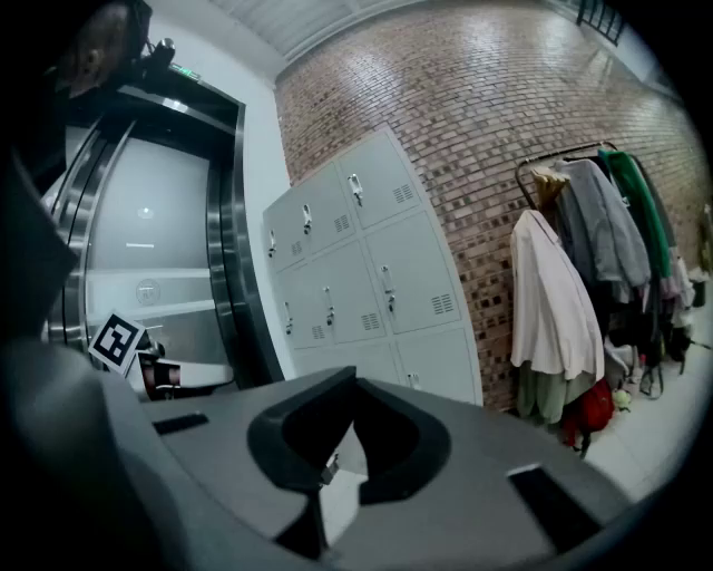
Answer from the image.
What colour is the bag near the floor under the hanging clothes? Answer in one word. Red
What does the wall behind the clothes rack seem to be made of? It seems to be made of bricks.
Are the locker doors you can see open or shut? The locker doors are shut.
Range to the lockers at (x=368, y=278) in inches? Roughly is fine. 27 inches.
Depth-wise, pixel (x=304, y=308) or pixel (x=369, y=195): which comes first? Pixel (x=369, y=195).
